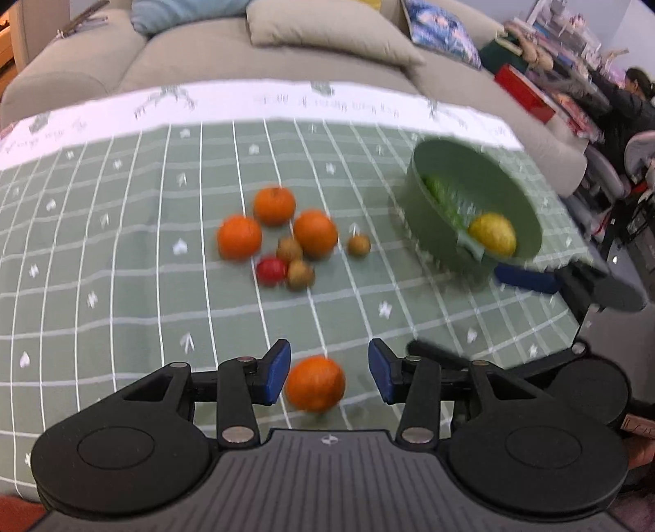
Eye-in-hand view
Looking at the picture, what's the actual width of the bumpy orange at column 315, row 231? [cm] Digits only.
3.7
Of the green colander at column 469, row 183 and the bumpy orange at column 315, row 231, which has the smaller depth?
bumpy orange
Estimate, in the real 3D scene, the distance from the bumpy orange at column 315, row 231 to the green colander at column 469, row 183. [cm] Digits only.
26.9
